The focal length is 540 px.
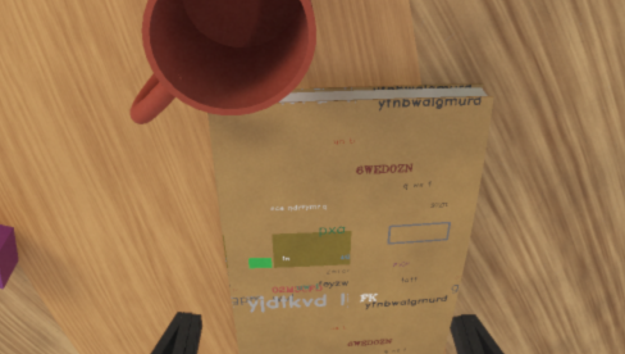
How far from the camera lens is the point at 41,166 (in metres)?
0.32

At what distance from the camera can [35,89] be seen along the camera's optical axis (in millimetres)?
287

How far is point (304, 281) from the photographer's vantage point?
352mm

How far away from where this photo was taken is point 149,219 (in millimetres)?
342

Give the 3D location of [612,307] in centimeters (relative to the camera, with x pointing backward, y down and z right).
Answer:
(-42.7, 11.9, 26.7)

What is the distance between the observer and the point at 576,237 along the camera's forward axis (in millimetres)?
377

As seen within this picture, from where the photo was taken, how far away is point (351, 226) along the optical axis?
32.9cm

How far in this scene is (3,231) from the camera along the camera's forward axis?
33.4 cm

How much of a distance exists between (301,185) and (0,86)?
0.19m

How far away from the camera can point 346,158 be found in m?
0.30

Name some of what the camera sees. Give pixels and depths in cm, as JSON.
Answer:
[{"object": "mug", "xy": [227, 27], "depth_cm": 27.3}, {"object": "book", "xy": [349, 223], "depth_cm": 32.8}]

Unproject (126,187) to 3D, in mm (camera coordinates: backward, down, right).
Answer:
(-327, 8, -117)
